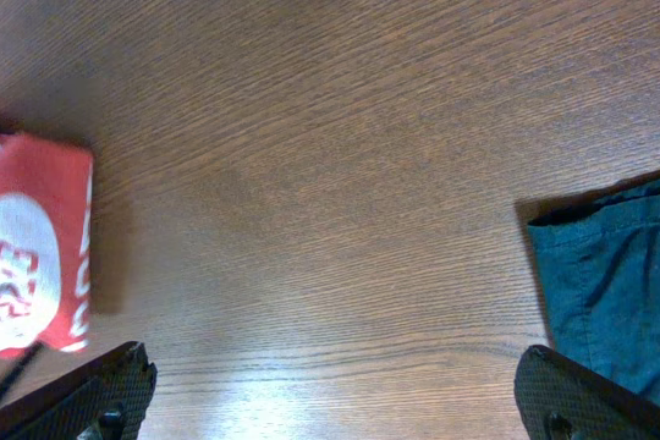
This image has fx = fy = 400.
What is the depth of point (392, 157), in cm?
22.9
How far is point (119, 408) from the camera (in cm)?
8.1
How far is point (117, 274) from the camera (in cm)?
33.0
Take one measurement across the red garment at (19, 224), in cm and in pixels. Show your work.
Real size ≈ 17.3 cm
Endpoints: (19, 135), (19, 352)
Size in pixels = 352 - 135 = 217 px
